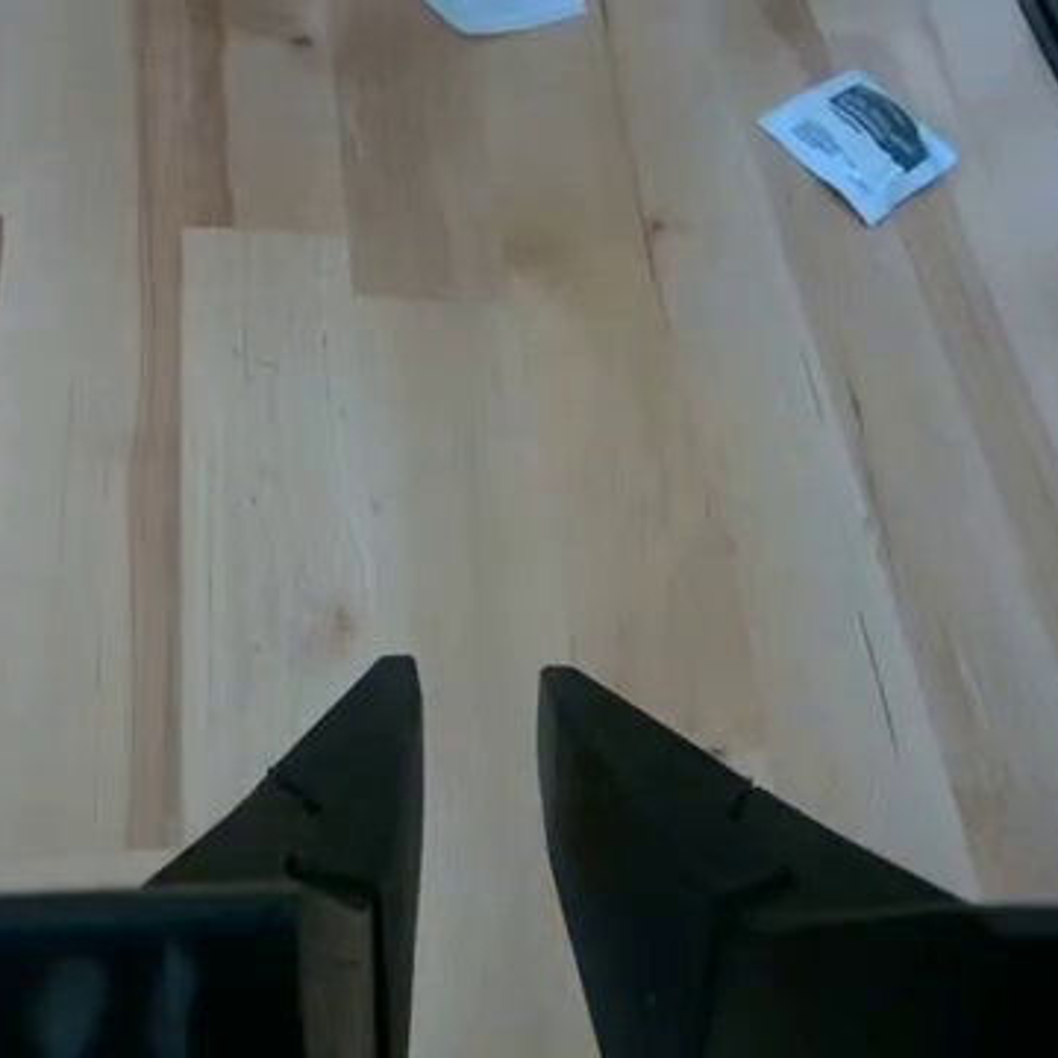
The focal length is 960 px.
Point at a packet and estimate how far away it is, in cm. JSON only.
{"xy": [859, 142], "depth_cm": 30.9}
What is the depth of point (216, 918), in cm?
3.5
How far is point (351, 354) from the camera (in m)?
0.24
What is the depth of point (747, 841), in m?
0.07
